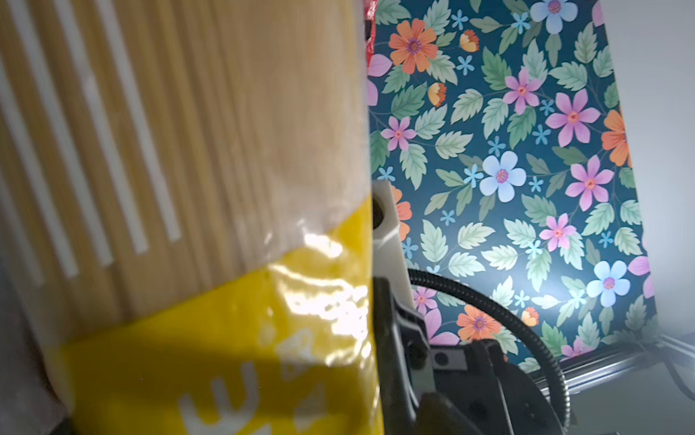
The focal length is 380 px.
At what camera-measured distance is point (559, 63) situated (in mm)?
781

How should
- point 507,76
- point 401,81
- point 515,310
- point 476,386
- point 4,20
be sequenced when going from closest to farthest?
point 4,20
point 476,386
point 401,81
point 507,76
point 515,310

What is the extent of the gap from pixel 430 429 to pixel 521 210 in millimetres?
761

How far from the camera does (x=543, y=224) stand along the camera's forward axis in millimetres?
813

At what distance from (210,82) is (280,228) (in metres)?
0.024

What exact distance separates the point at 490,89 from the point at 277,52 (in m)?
0.769

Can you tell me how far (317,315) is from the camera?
0.223 feet

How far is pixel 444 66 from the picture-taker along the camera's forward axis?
0.721 m

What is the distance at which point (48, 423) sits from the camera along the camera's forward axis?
0.903 feet

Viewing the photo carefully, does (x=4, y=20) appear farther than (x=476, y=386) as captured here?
No

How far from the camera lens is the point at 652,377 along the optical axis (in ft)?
2.910

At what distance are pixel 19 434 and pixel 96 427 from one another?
30.3 centimetres

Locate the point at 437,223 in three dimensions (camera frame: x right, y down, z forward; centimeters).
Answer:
(15.8, 0.9, 75.5)

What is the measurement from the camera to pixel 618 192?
84.7cm

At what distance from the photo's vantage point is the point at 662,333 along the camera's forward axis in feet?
3.017

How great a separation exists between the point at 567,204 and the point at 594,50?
270 millimetres

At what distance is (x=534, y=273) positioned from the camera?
0.822m

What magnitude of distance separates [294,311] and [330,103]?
0.034m

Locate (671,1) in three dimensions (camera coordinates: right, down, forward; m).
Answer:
(0.587, -0.380, 0.830)

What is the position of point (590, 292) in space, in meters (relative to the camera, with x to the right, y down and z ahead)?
(0.461, 0.134, 0.860)

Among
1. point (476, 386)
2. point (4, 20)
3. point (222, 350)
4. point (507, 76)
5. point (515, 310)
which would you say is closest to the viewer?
point (4, 20)

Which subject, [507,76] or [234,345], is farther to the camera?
[507,76]

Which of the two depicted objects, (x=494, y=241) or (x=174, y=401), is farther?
(x=494, y=241)
